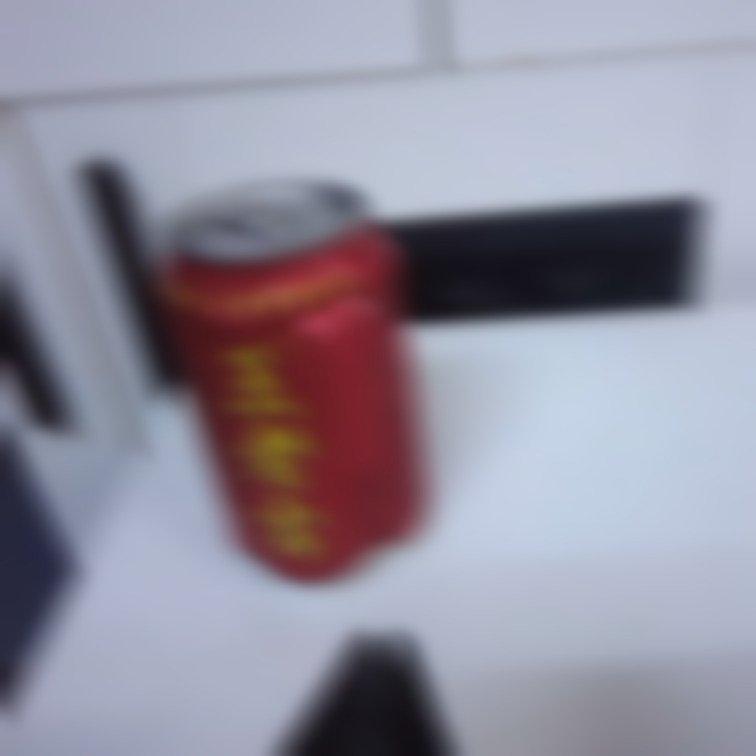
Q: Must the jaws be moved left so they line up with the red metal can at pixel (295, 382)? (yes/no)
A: Yes
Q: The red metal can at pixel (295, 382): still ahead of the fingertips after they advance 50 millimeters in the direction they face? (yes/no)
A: Yes
